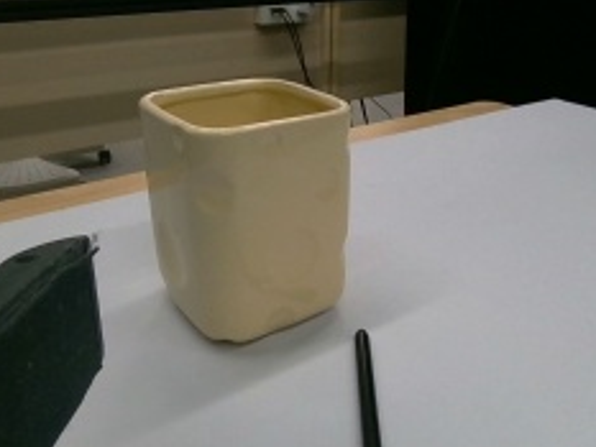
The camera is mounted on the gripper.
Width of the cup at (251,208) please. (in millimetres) About 97 mm across.
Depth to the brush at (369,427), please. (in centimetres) Roughly 21.9 cm.
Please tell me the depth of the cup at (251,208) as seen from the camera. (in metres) It's about 0.240 m away.
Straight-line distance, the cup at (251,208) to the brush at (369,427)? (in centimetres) About 10.2 cm.
